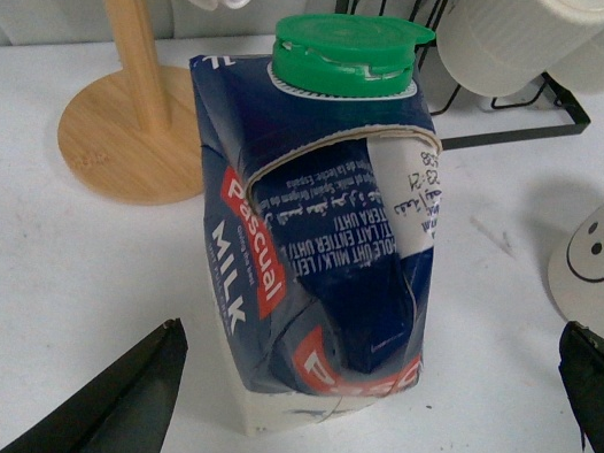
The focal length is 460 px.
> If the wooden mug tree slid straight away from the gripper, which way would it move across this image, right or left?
left
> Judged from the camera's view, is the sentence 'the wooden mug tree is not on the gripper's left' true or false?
false
